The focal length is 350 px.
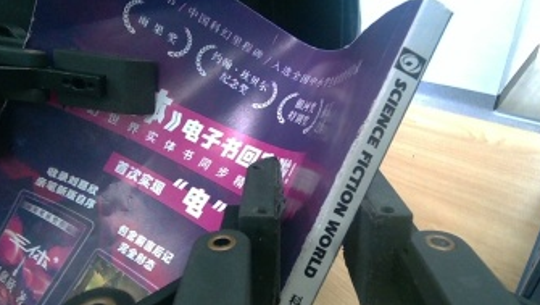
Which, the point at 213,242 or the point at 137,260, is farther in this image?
the point at 137,260

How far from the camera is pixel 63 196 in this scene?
0.511 feet

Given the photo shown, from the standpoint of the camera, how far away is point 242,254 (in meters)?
0.064

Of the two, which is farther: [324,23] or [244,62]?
[324,23]

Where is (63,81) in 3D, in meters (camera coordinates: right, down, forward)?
(-0.082, -0.028, 0.143)

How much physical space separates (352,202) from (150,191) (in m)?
0.109

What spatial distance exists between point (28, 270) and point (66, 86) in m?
0.083

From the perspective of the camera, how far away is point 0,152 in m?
0.157

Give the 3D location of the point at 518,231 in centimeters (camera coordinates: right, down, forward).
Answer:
(20.4, 6.5, 27.7)

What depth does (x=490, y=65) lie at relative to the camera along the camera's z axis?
1.505 metres

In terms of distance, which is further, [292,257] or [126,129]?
[126,129]

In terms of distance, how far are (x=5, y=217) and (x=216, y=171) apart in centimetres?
9.7

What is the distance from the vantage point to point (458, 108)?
1615mm

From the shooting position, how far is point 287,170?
139 millimetres

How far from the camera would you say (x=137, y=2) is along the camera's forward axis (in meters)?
0.147

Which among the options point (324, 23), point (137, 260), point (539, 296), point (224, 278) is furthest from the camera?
point (324, 23)

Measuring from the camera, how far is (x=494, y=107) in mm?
1548

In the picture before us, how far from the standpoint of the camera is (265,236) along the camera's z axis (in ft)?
0.235

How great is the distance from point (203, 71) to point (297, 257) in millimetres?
103

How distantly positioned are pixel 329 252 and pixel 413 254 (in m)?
0.017

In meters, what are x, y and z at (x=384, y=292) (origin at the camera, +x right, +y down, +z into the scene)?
(0.025, 0.030, 0.074)

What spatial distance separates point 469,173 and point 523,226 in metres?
0.075

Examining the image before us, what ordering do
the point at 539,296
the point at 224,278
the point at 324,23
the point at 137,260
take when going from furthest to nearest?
1. the point at 324,23
2. the point at 539,296
3. the point at 137,260
4. the point at 224,278
